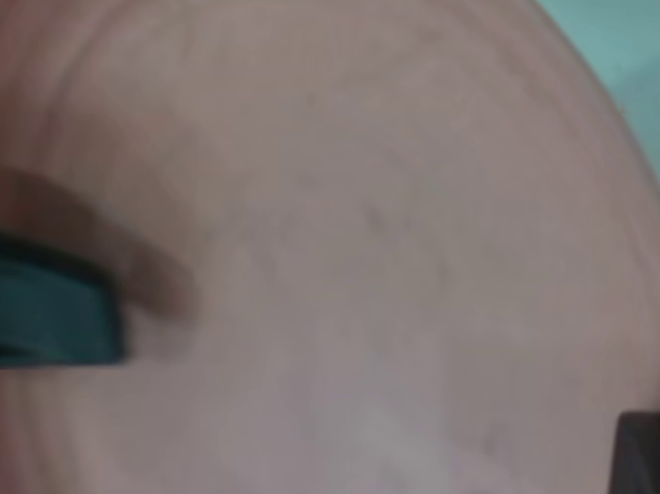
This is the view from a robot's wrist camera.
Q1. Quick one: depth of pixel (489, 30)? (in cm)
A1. 12.9

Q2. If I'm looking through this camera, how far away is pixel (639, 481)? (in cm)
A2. 10.1

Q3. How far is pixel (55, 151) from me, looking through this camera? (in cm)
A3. 18.9

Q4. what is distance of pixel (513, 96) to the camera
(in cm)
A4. 13.0

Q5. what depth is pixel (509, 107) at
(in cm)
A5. 13.0

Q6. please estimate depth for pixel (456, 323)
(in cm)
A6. 14.2

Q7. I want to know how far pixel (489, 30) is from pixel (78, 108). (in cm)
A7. 9.8

